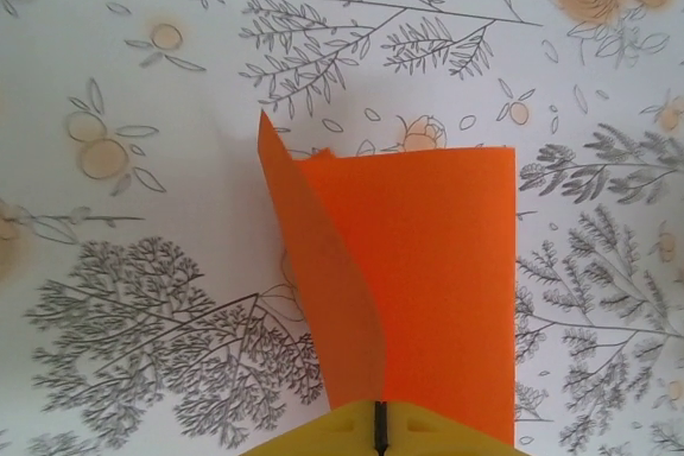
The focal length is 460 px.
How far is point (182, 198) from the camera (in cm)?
14.1
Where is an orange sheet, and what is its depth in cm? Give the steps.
Pixel: (400, 239)
Edge pixels: (296, 277), (514, 279)
Size in pixels = sqrt((514 - 296)^2 + (279 - 277)^2) = 218 px
Physical size: about 6.2 cm
Depth = focal length * physical size / size in pixels = 460 * 6.2 / 218 = 13.1 cm
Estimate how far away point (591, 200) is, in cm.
20.1
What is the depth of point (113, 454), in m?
0.131
